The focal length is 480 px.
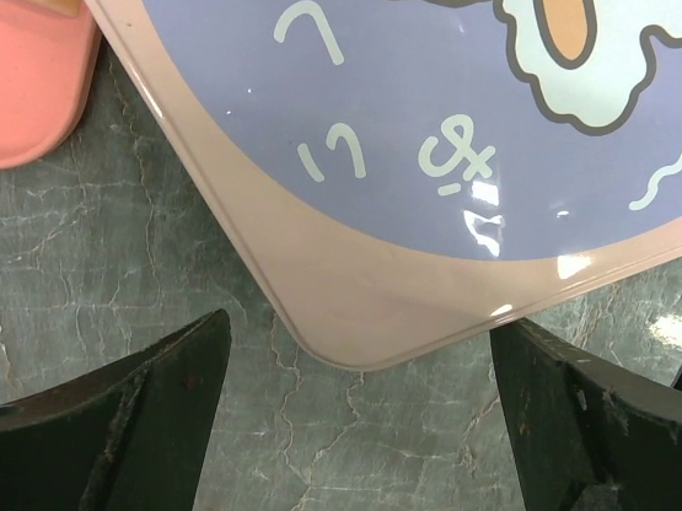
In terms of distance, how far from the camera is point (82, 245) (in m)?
0.180

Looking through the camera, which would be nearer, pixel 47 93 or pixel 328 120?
pixel 328 120

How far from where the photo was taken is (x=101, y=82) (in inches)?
6.48

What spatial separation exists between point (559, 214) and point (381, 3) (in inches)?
2.34

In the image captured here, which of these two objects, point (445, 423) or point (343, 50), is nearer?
point (343, 50)

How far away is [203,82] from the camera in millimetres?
102

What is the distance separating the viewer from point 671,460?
0.060 metres

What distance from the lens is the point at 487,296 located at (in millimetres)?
115

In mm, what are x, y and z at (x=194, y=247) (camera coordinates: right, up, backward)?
(-53, 3, -178)

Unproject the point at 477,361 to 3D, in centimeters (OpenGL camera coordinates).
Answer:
(5.3, -4.2, -18.5)

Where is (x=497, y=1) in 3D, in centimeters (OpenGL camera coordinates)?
(3.1, 5.0, -9.3)

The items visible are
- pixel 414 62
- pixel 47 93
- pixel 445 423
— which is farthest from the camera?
pixel 445 423

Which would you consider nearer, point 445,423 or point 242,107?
point 242,107

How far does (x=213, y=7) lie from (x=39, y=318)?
0.148 m

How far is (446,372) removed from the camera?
0.614ft

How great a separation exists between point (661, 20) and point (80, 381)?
0.134 metres

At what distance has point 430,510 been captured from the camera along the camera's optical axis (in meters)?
0.205

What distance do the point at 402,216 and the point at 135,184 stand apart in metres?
0.109

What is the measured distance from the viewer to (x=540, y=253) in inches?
4.35

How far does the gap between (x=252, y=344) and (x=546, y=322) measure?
0.370 ft

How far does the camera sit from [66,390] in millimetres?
89

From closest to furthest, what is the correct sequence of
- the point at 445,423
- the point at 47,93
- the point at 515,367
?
the point at 515,367 → the point at 47,93 → the point at 445,423

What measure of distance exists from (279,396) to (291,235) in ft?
0.334
